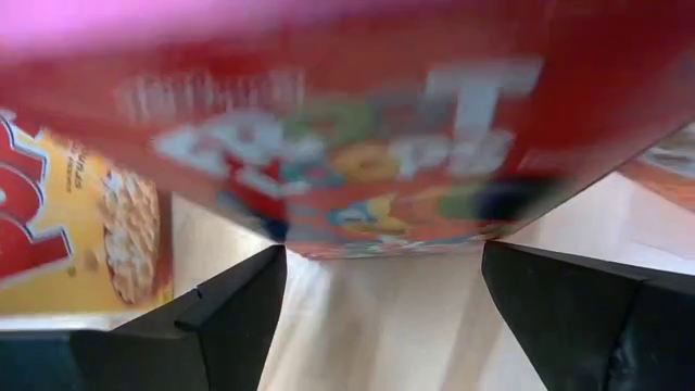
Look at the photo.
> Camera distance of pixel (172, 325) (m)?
About 0.061 m
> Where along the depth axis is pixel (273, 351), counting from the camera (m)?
About 0.137 m
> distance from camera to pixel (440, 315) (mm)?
About 128 mm
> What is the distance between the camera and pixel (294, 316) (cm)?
About 13.8 cm
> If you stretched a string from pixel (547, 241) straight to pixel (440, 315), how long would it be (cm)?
About 4.7 cm
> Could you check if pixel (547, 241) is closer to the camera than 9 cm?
No
